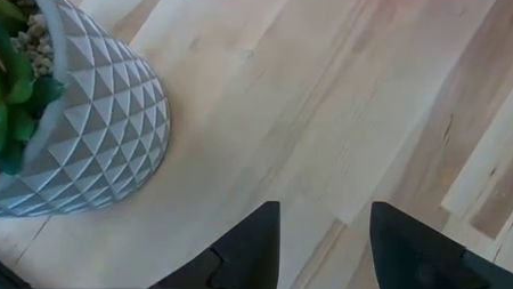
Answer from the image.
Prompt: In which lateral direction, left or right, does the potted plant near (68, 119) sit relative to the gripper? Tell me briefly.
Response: In this image, the potted plant near (68, 119) sits on the gripper's left.

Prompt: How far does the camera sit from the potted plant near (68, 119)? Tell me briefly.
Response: From the viewpoint of this photo, the potted plant near (68, 119) is 16.9 centimeters away.

